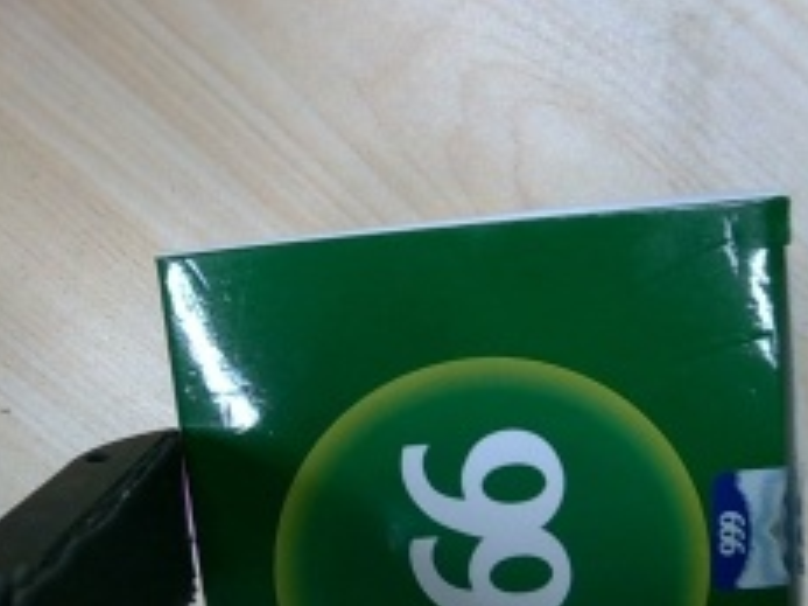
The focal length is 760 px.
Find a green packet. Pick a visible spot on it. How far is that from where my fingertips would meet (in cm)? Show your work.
Where the fingertips would meet: at (503, 461), depth ≈ 11.2 cm
Green packet: at (484, 397), depth ≈ 9.1 cm
Ahead = object depth - fingertip depth = 9.1 - 11.2 = -2.1 cm
Right of the fingertips ≈ -0.4 cm
Down from the fingertips ≈ -0.9 cm
Distance = √(ahead² + right² + down²) = √((-2.1)² + (-0.4)² + (-0.9)²) = 2.3 cm
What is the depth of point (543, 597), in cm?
9.4
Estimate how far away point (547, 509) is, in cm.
9.2
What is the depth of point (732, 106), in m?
0.158
